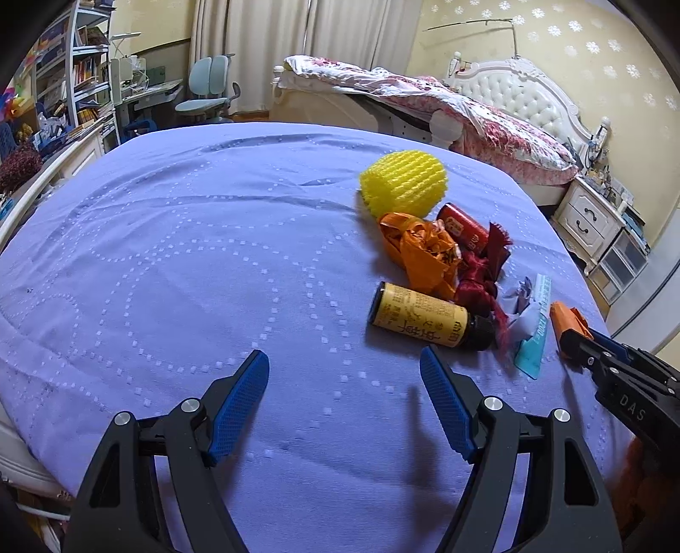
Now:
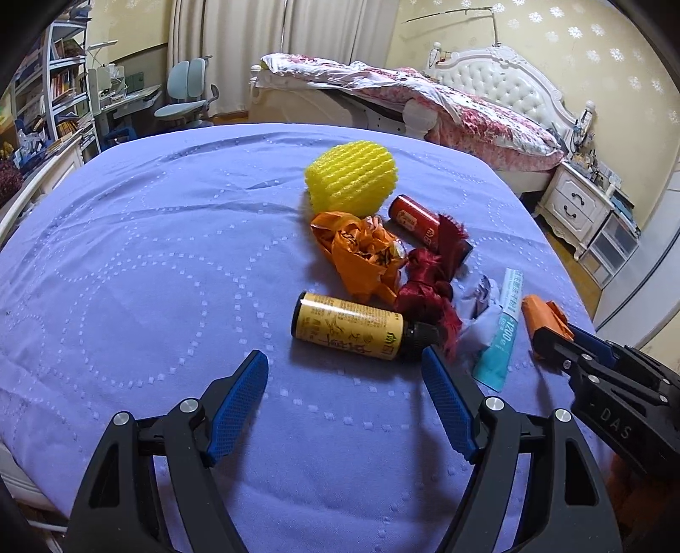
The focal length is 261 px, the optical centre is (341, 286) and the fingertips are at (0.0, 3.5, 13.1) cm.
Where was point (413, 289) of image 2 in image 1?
[471, 286]
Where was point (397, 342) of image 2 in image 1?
[462, 330]
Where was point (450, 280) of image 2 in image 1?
[495, 281]
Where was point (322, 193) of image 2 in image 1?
[385, 195]
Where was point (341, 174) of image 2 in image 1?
[404, 179]
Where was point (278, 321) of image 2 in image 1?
[351, 309]
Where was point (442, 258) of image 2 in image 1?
[489, 261]
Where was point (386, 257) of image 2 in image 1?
[450, 256]
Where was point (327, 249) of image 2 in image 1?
[394, 247]
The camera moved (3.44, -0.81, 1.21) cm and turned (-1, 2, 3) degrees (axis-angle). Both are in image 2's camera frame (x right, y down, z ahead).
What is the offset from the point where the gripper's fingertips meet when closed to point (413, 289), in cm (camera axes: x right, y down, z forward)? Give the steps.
Match in image 1: (471, 286)
Lens distortion: too large to triangulate
Depth by eye: about 13.1 cm
Right of the camera = (x - centre x) * depth / focal length = (413 - 341) * 13.1 / 261 = 3.6 cm
Down from the camera = (y - centre y) * depth / focal length = (289 - 286) * 13.1 / 261 = 0.2 cm
From the fingertips = (right, down, depth) - fingertips = (3.6, 0.2, 13.1) - (0.0, 3.5, 13.1) = (3.6, -3.3, 0.0) cm
Between the fingers? no
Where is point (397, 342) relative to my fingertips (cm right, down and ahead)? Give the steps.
Match in image 1: (462, 330)
Lens distortion: too large to triangulate
Depth by eye: about 11.4 cm
Right of the camera = (x - centre x) * depth / focal length = (397 - 341) * 11.4 / 261 = 2.4 cm
Down from the camera = (y - centre y) * depth / focal length = (342 - 286) * 11.4 / 261 = 2.4 cm
From the fingertips = (right, down, depth) - fingertips = (2.4, 2.4, 11.4) - (0.0, 3.5, 13.1) = (2.4, -1.1, -1.7) cm
Between the fingers? maybe
